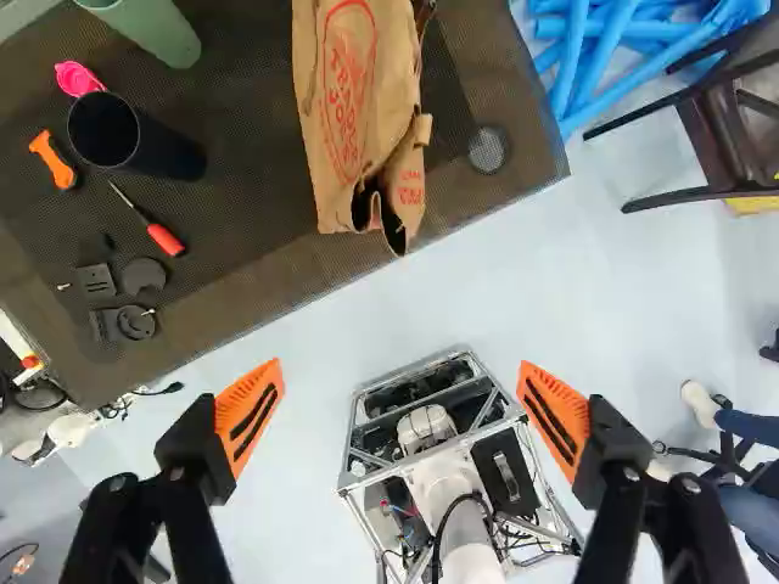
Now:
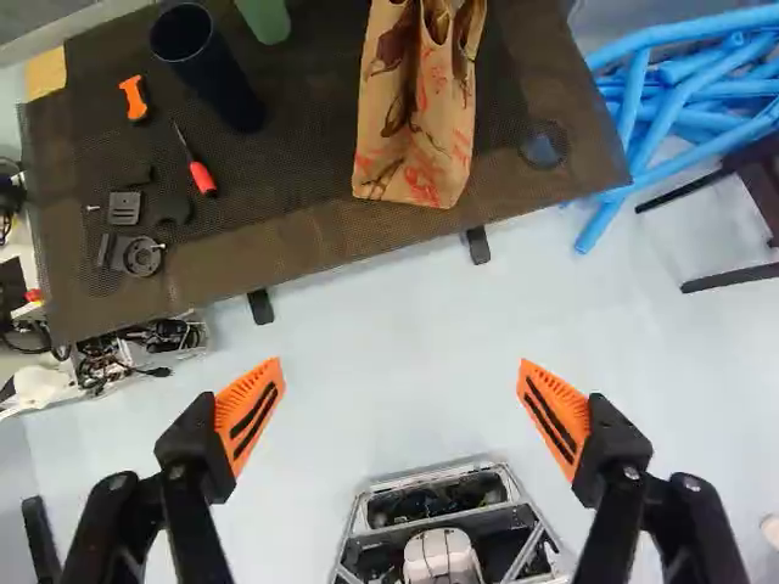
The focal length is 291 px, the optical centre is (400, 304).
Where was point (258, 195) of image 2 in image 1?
[227, 244]
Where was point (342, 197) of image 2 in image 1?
[310, 233]
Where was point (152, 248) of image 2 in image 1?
[143, 315]
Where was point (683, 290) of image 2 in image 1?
[624, 211]
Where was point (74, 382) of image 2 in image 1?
[99, 417]
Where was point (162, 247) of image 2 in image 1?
[152, 312]
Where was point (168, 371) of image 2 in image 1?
[180, 385]
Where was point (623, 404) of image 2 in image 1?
[572, 318]
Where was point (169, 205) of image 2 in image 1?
[142, 272]
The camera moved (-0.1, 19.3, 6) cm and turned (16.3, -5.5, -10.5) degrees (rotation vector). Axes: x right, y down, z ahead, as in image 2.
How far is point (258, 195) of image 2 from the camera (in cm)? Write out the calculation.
In image 1: (227, 244)
Lens distortion: small
Corrected for the turn = (227, 244) rotated by (-16.3, 5.5, 10.5) degrees = (273, 302)
Shift in y = 302 − 195 = 107 px
Pixels from centre = 302 − 304 = -2 px
Depth = (focal length × move down − pixels from centre × move ahead) ÷ shift = (291 × 19.3 − (-2) × 6) ÷ 107 = (5616.3 − (-12)) ÷ 107 = 5628.3 ÷ 107 = 52.6 cm
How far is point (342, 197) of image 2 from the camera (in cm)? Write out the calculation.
In image 1: (310, 233)
Lens distortion: small
Corrected for the turn = (310, 233) rotated by (-16.3, 5.5, 10.5) degrees = (348, 306)
Shift in y = 306 − 197 = 109 px
Pixels from centre = 306 − 304 = 2 px
Depth = (focal length × move down − pixels from centre × move ahead) ÷ shift = (291 × 19.3 − 2 × 6) ÷ 109 = (5616.3 − 12) ÷ 109 = 5604.3 ÷ 109 = 51.4 cm
